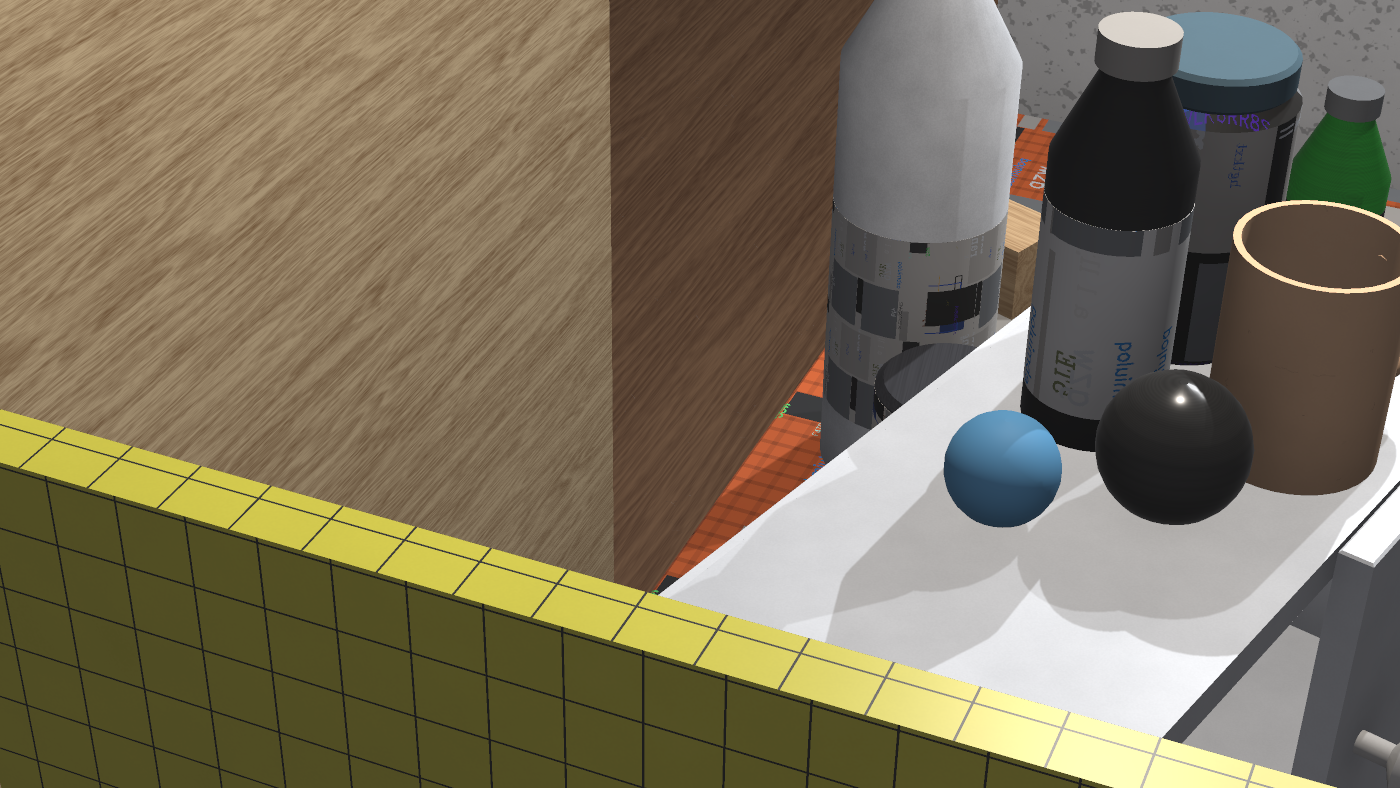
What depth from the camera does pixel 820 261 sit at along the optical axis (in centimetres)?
309.6

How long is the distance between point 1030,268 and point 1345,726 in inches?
20.24

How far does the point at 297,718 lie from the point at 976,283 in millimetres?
616

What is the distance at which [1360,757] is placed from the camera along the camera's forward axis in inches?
36.52

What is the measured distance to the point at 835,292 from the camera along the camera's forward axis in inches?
46.59

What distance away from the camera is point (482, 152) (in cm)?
154.8

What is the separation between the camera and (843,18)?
12.223ft

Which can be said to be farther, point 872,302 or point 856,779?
point 872,302

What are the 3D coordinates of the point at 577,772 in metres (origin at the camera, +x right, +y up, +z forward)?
(-0.030, -0.094, 0.576)

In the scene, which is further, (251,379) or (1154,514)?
(251,379)

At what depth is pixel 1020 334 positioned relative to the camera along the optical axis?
0.962 metres

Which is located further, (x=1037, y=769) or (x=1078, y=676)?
(x=1078, y=676)

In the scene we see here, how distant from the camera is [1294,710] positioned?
106.5 cm

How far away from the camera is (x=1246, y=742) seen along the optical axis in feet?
3.434

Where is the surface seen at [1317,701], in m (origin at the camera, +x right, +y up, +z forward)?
(0.234, -0.117, 0.881)

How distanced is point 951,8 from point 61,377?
47.4 cm

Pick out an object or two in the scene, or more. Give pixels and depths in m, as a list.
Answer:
- ball (1002,468): 0.825 m

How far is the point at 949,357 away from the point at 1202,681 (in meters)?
0.370
